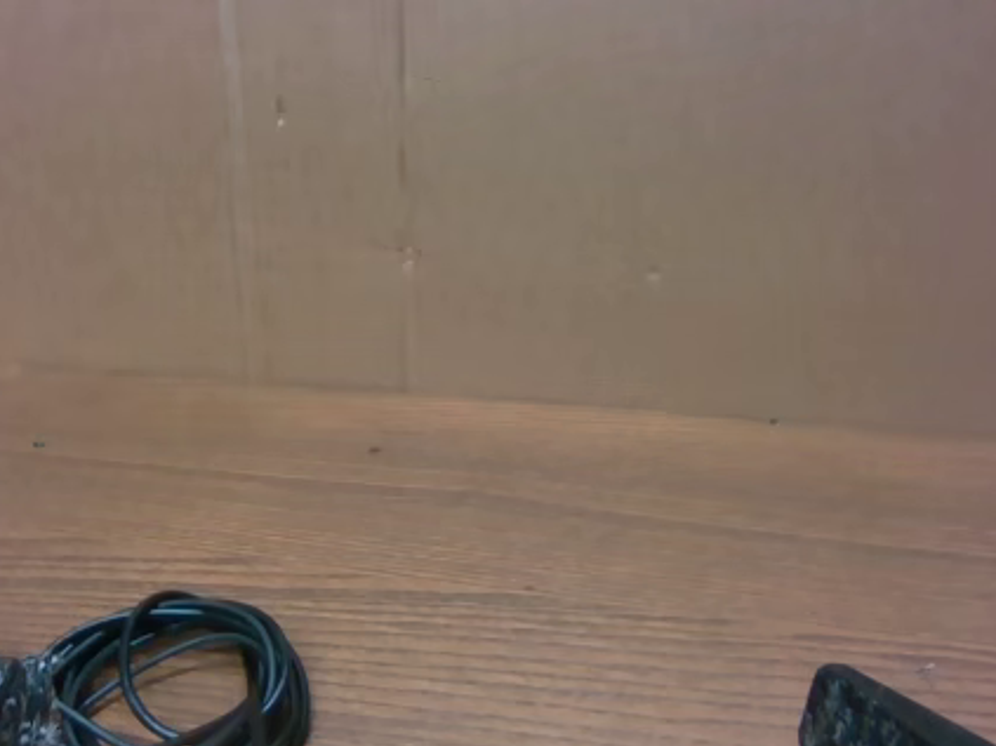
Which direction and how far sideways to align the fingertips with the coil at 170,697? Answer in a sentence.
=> Seen from the wrist camera, the coil at 170,697 is offset from the fingertips by 4.7 in to the left.
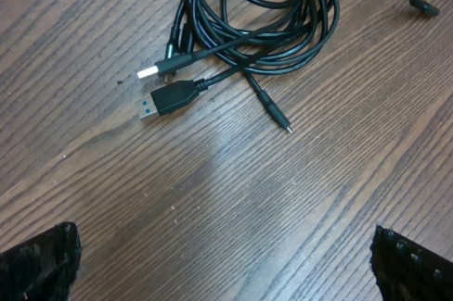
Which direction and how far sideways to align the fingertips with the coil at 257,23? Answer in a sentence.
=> Seen from the wrist camera, the coil at 257,23 is offset from the fingertips by 0.8 in to the right.
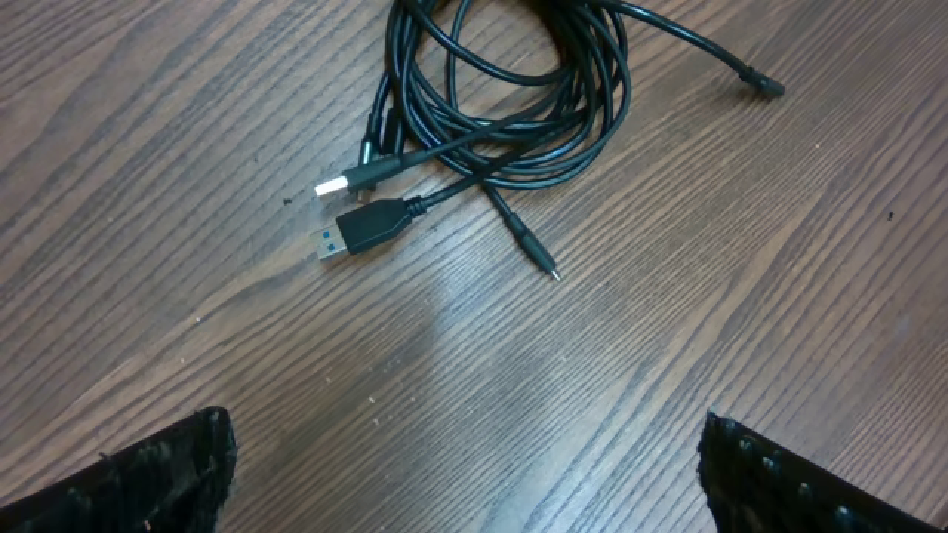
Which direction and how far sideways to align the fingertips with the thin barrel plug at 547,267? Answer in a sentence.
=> Seen from the wrist camera, the thin barrel plug at 547,267 is offset from the fingertips by 1.4 in to the right.
